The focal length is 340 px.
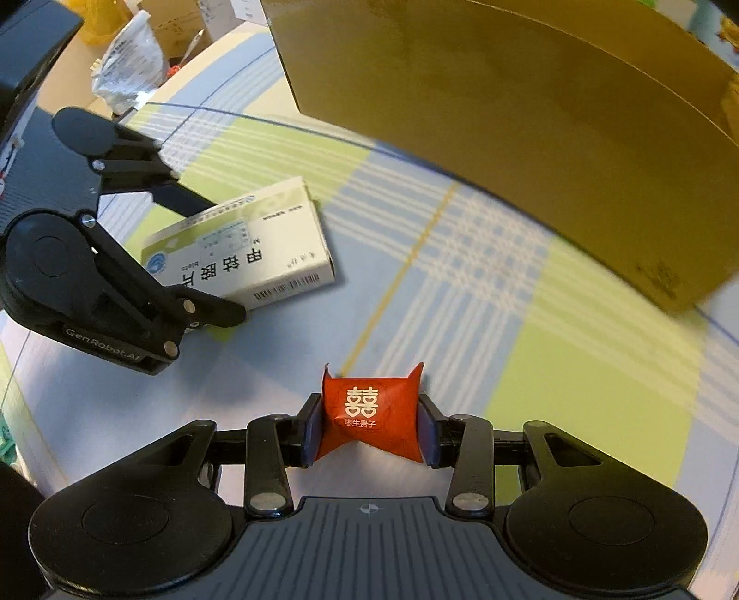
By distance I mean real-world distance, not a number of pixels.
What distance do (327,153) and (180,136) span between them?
14.4 cm

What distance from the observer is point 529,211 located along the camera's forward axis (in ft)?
0.571

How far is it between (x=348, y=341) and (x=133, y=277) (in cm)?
9.9

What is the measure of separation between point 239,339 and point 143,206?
0.145 m

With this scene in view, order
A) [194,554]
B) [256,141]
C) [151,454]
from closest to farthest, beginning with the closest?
[194,554] → [151,454] → [256,141]

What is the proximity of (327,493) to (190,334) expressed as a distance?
10.8cm

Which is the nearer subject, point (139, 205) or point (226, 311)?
point (226, 311)

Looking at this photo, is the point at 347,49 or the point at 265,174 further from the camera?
the point at 265,174

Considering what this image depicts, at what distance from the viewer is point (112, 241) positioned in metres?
0.101

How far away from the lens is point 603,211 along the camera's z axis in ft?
0.439

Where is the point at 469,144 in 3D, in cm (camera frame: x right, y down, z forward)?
(5.3, -9.2, 16.0)

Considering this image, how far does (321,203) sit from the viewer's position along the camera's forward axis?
190 mm

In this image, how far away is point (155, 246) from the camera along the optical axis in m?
0.168

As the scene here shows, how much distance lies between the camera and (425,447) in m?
0.107

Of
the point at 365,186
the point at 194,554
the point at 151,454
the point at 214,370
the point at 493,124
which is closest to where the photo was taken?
the point at 194,554

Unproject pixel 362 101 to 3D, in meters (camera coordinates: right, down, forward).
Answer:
(-0.004, -0.131, 0.178)

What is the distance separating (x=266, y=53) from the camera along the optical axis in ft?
0.869

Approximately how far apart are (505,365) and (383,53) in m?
0.165

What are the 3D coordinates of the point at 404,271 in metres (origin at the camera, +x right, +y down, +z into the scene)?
(0.018, -0.024, 0.171)

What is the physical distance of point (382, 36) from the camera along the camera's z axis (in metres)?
0.124

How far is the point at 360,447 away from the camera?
0.135m

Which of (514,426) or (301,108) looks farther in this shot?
(301,108)

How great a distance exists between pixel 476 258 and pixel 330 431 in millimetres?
111
